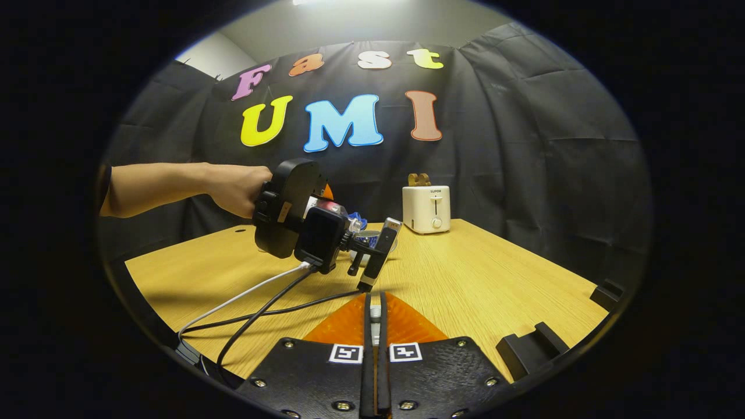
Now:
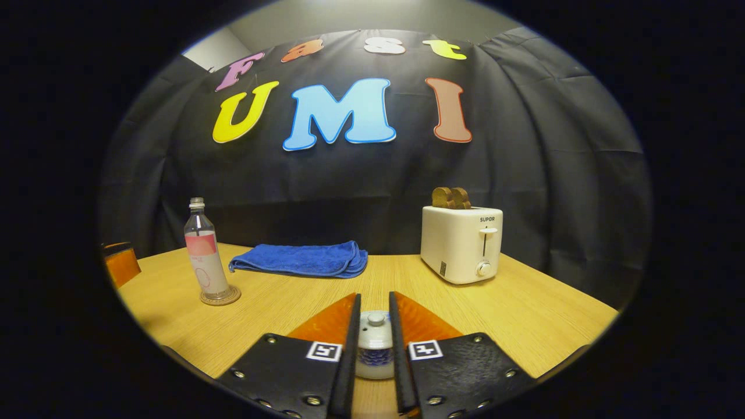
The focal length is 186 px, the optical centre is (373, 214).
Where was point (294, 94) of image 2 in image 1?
[307, 108]
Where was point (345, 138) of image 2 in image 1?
[348, 142]
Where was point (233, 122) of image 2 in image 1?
[258, 129]
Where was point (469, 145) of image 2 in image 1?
[439, 141]
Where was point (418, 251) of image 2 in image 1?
[401, 218]
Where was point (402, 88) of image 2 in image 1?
[388, 102]
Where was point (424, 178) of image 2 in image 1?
[405, 167]
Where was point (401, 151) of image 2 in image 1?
[388, 149]
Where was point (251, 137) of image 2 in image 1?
[277, 141]
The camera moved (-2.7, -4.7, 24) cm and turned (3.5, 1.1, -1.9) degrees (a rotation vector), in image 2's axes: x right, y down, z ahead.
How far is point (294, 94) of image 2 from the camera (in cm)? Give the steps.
In image 1: (307, 108)
Lens distortion: too large to triangulate
Estimated depth ≈ 48.2 cm
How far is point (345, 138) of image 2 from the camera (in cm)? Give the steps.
In image 1: (348, 142)
Lens distortion: too large to triangulate
Estimated depth ≈ 49.6 cm
